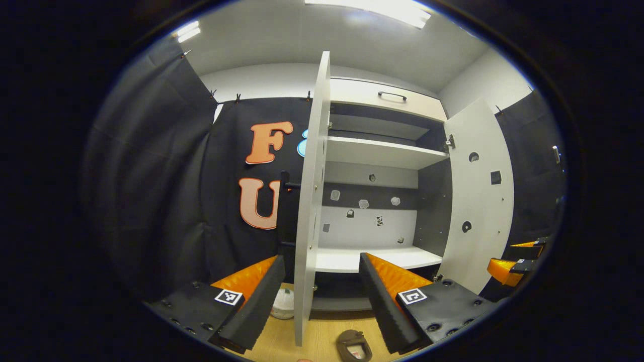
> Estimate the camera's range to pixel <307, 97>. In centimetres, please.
104.0 cm
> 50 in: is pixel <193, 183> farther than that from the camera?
no
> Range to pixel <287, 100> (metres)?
1.081 m
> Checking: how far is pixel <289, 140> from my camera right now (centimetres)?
100.1 cm
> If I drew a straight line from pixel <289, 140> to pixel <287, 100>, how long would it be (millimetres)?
424 mm
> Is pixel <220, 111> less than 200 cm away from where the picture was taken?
yes
